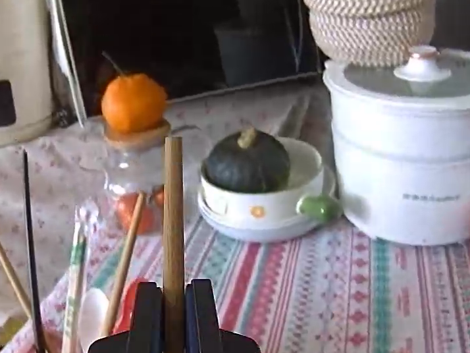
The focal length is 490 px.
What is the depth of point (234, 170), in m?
0.567
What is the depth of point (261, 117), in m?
0.808
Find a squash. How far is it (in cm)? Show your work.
Position in the image: (250, 161)
Edges: (204, 160), (289, 160)
Apparent span = 289 - 204 = 85 px
Physical span ≈ 10.5 cm
Depth = focal length · physical span / apparent span = 490 · 10.5 / 85 = 60.5 cm
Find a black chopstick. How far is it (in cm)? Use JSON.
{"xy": [38, 333], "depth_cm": 33.2}
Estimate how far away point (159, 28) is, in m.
0.693
